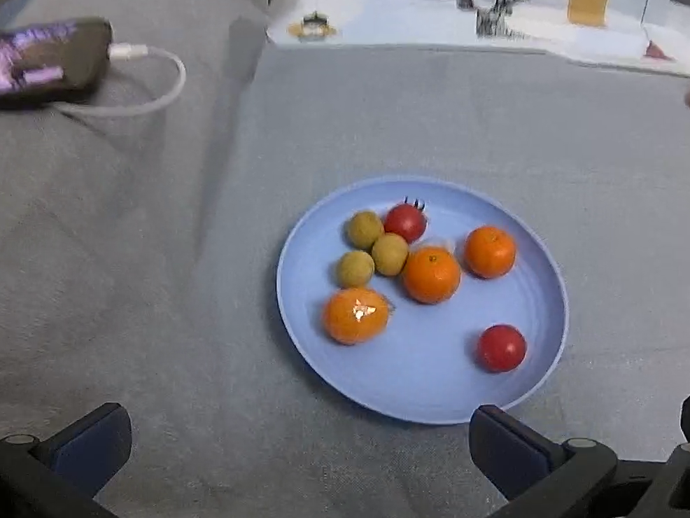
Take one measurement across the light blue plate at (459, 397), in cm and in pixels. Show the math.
True size ≈ 20.0 cm
Edge pixels: (285, 241), (559, 360)
Apparent size = √((559 − 285)² + (360 − 241)²) = 299 px
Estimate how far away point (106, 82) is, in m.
0.269
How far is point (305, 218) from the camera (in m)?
0.368
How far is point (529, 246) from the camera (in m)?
0.362
